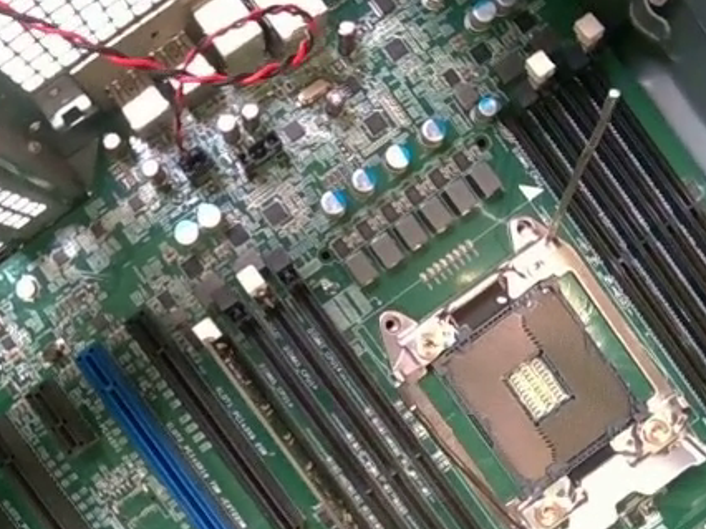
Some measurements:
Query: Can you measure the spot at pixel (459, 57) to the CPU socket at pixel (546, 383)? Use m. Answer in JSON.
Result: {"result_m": 0.118}
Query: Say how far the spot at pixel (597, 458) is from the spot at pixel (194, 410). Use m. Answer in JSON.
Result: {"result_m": 0.139}
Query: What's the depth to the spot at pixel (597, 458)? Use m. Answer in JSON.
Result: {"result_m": 0.225}
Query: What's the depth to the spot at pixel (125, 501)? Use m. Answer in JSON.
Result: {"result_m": 0.214}
